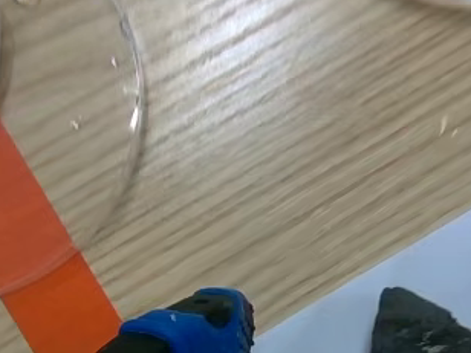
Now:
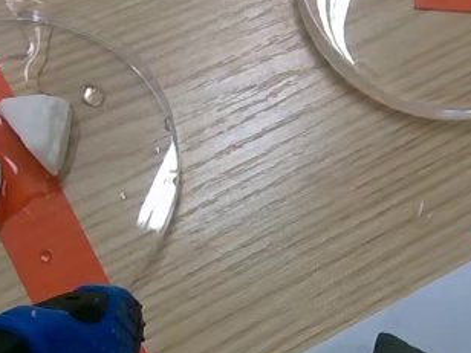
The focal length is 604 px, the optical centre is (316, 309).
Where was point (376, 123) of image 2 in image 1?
[388, 15]
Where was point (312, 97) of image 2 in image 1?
out of view
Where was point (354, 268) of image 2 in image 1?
[362, 203]
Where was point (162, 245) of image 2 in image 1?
[129, 184]
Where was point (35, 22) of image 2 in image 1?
out of view
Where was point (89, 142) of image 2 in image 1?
[27, 56]
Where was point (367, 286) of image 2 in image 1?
[379, 225]
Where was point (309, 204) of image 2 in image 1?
[306, 125]
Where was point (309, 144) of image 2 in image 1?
[304, 47]
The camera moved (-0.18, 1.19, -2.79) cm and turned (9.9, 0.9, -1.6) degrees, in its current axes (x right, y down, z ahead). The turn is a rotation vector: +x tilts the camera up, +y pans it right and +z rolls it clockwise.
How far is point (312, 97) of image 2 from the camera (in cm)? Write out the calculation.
In image 1: out of view, so can't triangulate
Estimated depth ≈ 18.0 cm
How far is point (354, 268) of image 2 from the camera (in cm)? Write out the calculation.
In image 1: (362, 203)
Lens distortion: small
With the camera's turn undone = (362, 203) rotated by (-9.9, -0.9, 1.6) degrees = (353, 310)
Parallax in y = 310 - 268 = 42 px
Pixels from centre = 310 - 309 = 1 px
Depth = (focal length × move down - pixels from centre × move ahead) / parallax = (604 × 1.19 - 1 × (-2.79)) / 42 = (718.76 - (-2.79)) / 42 = 721.55 / 42 = 17.2 cm
